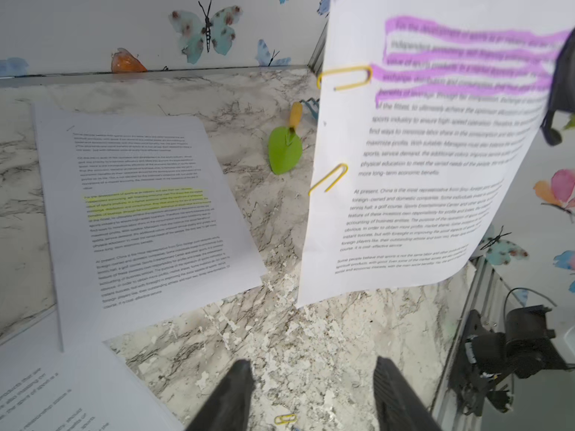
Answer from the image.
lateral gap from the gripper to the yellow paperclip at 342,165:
2.1 cm to the right
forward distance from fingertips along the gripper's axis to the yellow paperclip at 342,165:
8.4 cm
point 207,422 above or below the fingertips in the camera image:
below
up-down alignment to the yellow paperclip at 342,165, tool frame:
5.2 cm up
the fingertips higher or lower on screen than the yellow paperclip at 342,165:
lower
